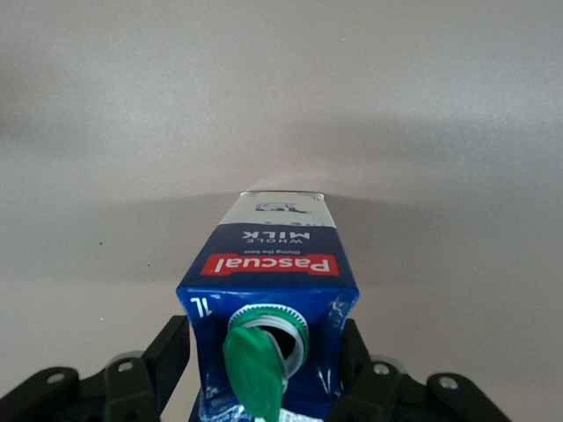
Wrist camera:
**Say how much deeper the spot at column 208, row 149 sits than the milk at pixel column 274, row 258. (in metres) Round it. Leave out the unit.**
0.15

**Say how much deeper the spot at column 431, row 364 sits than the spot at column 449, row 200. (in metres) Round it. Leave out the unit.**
0.05

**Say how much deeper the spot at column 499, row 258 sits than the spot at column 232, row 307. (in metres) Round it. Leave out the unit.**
0.20

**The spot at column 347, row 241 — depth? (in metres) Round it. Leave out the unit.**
0.32

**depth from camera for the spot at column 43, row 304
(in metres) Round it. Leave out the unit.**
0.34

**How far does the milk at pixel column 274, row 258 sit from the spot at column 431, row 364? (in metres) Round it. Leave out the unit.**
0.30

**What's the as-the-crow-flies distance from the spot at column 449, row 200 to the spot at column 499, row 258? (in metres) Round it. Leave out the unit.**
0.08

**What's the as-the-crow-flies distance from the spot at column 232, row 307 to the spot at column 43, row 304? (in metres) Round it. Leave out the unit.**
0.31

